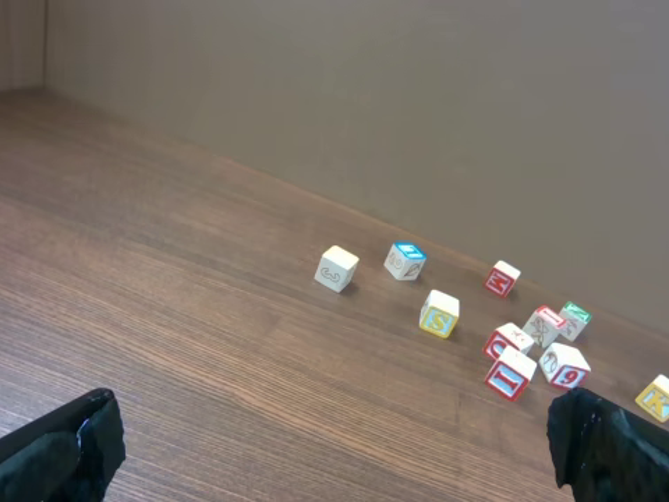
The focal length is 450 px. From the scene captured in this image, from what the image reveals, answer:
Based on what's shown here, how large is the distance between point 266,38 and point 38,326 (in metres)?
0.412

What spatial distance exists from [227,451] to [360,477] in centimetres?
8.5

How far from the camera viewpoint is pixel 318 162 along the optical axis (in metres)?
0.611

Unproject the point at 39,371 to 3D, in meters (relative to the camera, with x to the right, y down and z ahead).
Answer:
(-0.179, 0.073, 0.277)

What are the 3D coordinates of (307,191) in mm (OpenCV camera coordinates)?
(-38, -82, 632)

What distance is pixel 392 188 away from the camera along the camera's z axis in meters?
0.605

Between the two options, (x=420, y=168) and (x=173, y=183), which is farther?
(x=420, y=168)

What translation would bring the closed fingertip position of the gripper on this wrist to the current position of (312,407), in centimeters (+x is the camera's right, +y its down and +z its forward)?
(-1.6, 7.7, 22.5)

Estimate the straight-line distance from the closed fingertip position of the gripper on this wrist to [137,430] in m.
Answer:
0.217

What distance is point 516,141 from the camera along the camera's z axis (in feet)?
1.783

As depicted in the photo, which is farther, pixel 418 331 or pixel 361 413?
pixel 418 331

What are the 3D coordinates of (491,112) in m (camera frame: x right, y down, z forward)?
(0.187, -0.165, 0.534)

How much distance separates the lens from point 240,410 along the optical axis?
0.299 meters

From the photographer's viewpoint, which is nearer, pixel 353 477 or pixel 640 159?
pixel 353 477

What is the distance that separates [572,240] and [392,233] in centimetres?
23.5

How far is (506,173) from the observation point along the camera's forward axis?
0.564 m

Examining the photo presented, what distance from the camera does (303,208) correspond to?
586mm

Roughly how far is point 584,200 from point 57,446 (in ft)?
1.996

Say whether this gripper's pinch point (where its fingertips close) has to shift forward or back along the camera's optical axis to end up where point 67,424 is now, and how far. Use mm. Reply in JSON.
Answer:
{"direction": "back", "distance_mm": 17}

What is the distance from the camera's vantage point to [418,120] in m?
0.557

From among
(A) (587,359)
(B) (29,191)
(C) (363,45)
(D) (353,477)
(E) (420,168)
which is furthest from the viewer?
(E) (420,168)

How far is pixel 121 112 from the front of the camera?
0.637 m

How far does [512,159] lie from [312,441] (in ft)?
1.382

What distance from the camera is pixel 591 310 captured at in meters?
0.605

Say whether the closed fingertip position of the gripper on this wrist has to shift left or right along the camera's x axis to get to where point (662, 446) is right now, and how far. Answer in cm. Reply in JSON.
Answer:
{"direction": "right", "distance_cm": 4.8}

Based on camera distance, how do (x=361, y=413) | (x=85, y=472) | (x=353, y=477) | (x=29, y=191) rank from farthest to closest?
(x=29, y=191) → (x=361, y=413) → (x=353, y=477) → (x=85, y=472)

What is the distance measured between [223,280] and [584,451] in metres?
0.357
